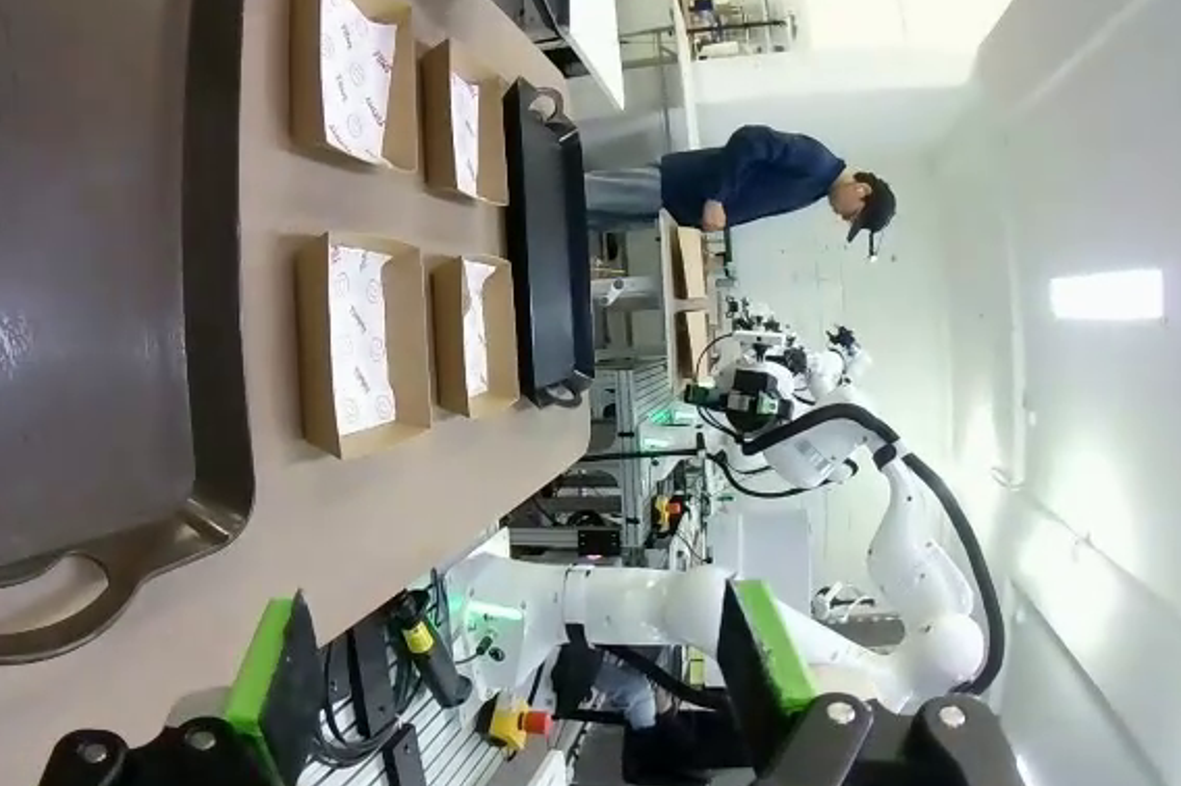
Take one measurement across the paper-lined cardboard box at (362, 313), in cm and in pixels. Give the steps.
Real size ≈ 15.6 cm
Endpoints: (359, 234), (368, 452)
Apparent size = √((368 - 359)² + (452 - 234)²) = 218 px
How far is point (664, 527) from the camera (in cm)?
277.4
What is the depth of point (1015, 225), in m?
3.369
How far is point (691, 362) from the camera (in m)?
2.613
